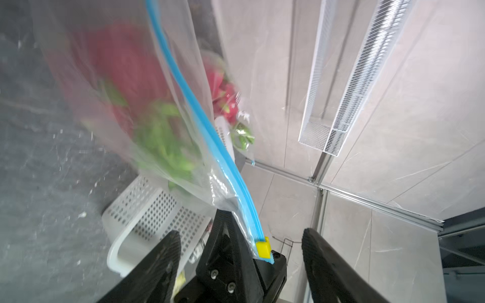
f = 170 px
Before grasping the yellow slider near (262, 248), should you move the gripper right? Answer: yes
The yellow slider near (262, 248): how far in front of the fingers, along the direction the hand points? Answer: roughly 0.023 m
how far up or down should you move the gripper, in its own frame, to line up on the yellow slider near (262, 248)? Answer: down 0.041 m
